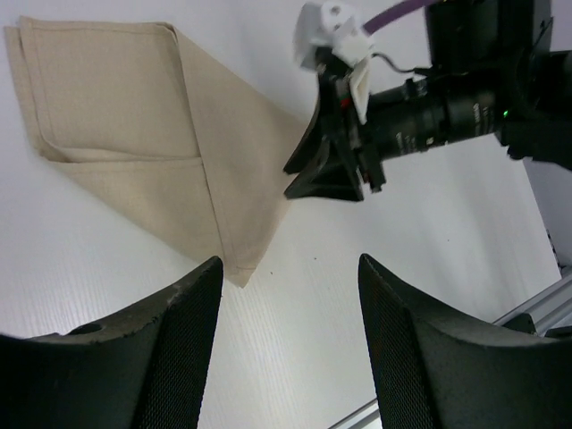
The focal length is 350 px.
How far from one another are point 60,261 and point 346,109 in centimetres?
31.0

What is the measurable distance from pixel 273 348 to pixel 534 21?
385mm

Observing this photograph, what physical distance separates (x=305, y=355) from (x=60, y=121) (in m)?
0.383

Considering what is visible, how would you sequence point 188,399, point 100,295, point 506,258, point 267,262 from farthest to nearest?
point 506,258, point 267,262, point 100,295, point 188,399

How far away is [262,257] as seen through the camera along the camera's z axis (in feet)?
1.413

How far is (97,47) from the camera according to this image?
1.279 feet

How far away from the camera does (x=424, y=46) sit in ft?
2.002

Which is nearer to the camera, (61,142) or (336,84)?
(336,84)

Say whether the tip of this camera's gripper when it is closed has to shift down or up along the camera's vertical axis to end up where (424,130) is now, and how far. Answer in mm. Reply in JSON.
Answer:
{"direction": "up", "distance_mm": 84}

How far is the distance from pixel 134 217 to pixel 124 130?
0.098 metres

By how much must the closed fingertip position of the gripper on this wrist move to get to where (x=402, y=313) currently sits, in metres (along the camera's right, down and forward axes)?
(0.030, 0.006, -0.062)

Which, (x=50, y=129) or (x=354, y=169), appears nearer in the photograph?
(x=354, y=169)

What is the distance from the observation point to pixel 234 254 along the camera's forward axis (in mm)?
416

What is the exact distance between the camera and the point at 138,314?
85mm

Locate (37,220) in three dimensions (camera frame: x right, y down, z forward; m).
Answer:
(-0.251, 0.004, 0.342)

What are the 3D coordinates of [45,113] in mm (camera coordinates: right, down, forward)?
(-255, -107, 359)

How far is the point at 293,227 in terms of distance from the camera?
455mm

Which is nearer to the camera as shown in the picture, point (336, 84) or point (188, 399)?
point (188, 399)

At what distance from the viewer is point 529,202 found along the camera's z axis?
0.667m

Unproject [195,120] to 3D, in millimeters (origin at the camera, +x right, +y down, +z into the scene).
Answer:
(-116, -116, 422)

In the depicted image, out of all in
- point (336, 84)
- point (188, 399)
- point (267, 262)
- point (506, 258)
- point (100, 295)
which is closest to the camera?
point (188, 399)

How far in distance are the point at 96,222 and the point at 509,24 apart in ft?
1.276

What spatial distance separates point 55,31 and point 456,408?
1.586 feet

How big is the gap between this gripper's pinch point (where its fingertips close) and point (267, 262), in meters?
0.288

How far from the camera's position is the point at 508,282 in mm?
607

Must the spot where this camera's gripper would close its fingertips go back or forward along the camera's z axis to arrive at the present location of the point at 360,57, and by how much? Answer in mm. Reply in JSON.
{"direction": "forward", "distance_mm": 67}

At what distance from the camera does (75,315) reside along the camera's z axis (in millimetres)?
343
